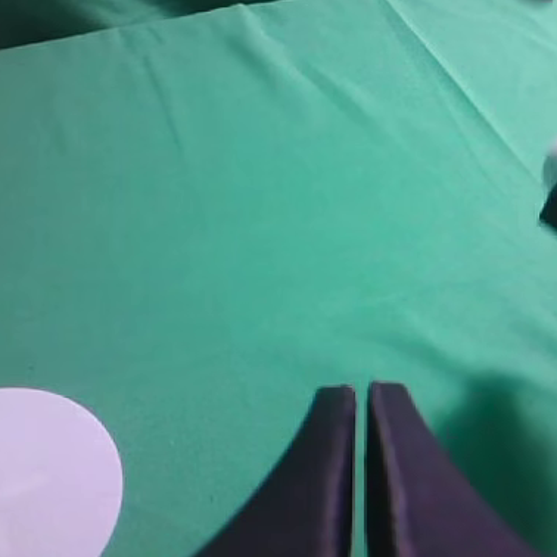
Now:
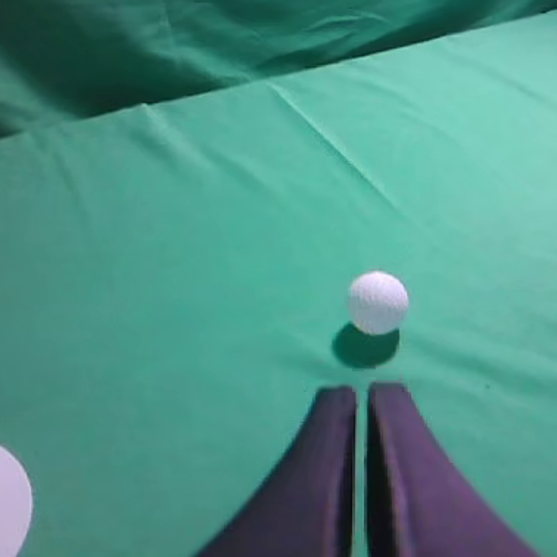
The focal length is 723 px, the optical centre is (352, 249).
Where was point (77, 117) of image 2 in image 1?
[169, 14]
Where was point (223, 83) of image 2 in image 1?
out of view
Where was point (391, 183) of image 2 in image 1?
[517, 131]
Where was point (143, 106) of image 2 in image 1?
[240, 7]
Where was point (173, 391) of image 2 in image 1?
[270, 366]
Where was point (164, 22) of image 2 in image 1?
out of view
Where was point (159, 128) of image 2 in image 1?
[257, 36]
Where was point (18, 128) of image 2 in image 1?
[106, 23]
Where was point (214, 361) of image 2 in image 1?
[315, 335]
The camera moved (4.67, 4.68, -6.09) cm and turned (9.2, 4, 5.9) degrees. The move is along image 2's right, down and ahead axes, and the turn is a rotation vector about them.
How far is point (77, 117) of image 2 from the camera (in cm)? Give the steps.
In image 1: (169, 14)
Lens distortion: small
Without the rotation = (169, 14) rotated by (-9.2, -4, -5.9) degrees = (105, 155)
Shift in y = 155 - 117 = 38 px
Pixels from centre = 155 - 249 = -94 px
Depth = (focal length × move down - pixels from centre × move ahead) / shift = (723 × 4.68 - (-94) × (-6.09)) / 38 = (3383.64 - 572.46) / 38 = 2811.18 / 38 = 74.0 cm
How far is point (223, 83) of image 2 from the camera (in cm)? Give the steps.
In image 1: out of view, so can't triangulate
Depth by eye ≈ 80.9 cm
